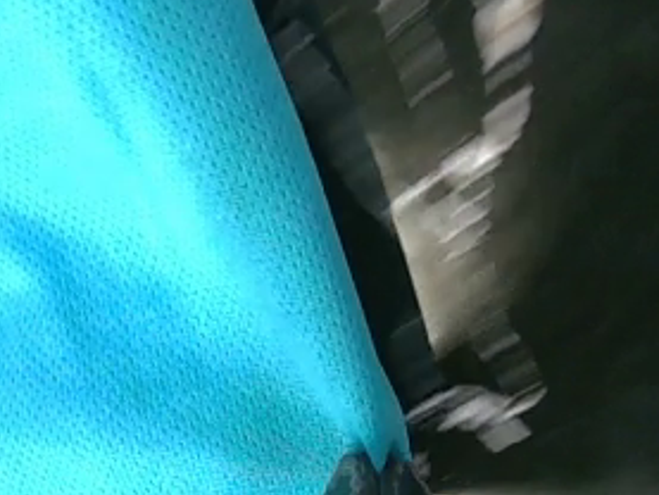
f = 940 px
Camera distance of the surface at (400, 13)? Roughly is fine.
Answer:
around 13 centimeters
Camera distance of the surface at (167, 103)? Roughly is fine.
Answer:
around 13 centimeters
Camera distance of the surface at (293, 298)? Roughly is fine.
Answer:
around 13 centimeters
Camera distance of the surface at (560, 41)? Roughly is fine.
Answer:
around 12 centimeters
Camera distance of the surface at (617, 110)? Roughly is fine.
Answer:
around 12 centimeters
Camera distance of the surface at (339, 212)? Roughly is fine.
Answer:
around 14 centimeters
